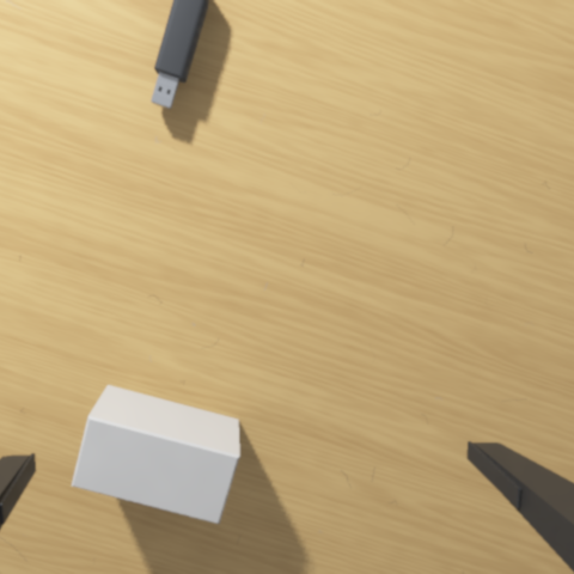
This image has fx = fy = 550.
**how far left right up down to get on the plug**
2.0 centimeters to the left, 11.1 centimeters up

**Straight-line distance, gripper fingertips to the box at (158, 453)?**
10.8 centimeters

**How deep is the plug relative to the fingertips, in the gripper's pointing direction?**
11.6 centimeters

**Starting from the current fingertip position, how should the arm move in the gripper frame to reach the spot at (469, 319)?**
10.6 centimeters to the right, 0.1 centimeters up, 12.2 centimeters forward

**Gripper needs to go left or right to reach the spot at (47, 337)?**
left

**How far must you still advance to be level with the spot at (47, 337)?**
13.2 centimeters

